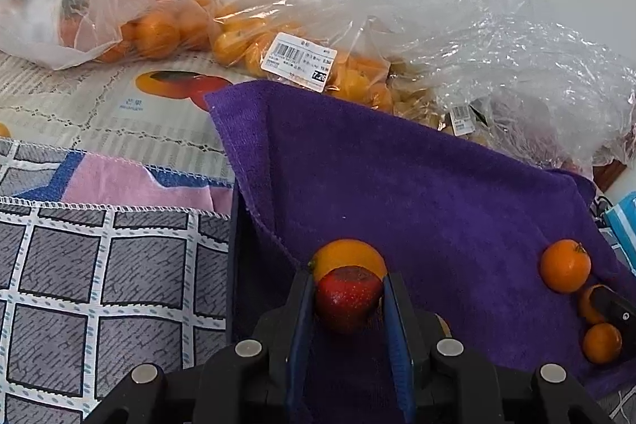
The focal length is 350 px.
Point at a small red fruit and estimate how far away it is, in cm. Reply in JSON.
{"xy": [348, 292], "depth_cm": 10.6}
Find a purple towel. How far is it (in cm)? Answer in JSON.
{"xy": [457, 216], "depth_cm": 24.0}
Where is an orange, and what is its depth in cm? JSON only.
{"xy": [566, 265], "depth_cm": 21.4}
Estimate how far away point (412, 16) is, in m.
0.285
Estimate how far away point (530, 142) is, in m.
0.334
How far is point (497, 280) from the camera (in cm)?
20.9
